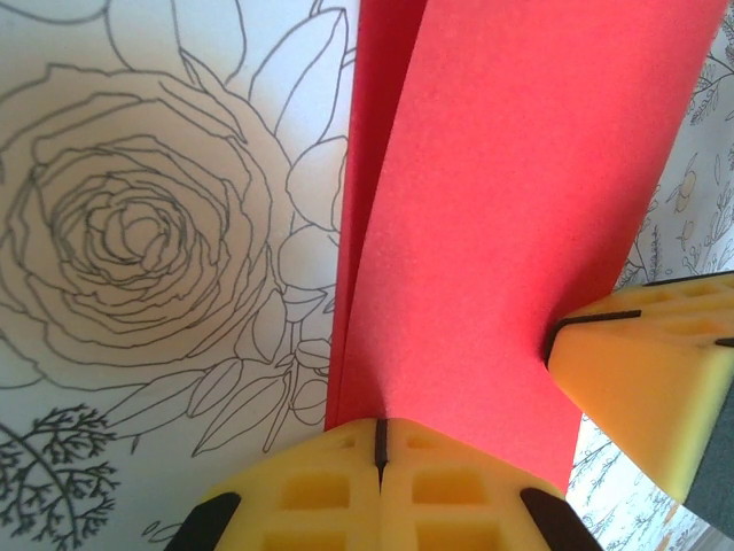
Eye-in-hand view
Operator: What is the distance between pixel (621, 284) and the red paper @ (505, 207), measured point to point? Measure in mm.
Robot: About 71 mm.
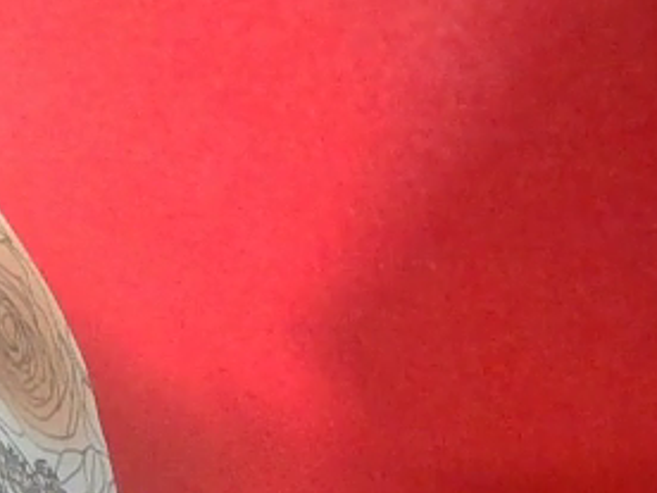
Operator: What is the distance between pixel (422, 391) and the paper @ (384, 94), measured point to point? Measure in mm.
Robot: About 26 mm.
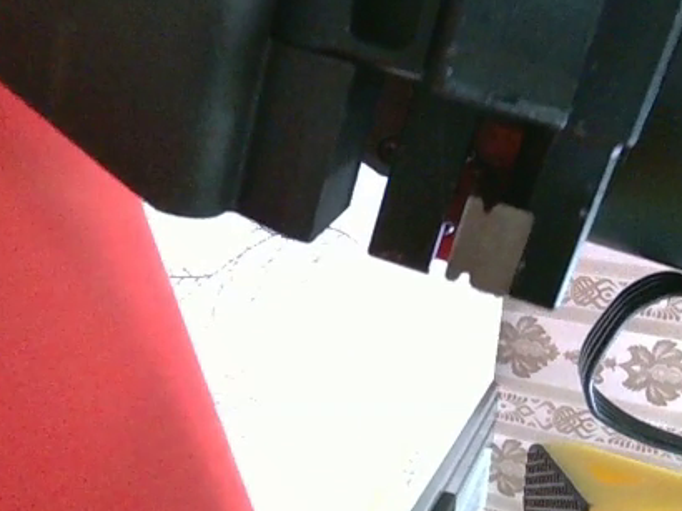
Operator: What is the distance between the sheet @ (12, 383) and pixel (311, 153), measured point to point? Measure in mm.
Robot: About 88 mm.
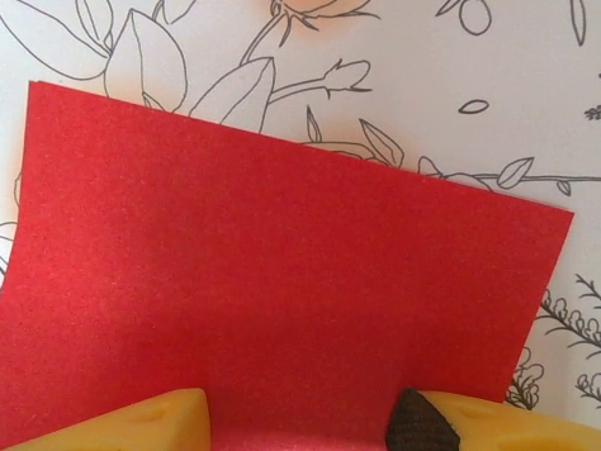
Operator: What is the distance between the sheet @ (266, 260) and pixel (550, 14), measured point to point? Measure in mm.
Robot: About 59 mm.
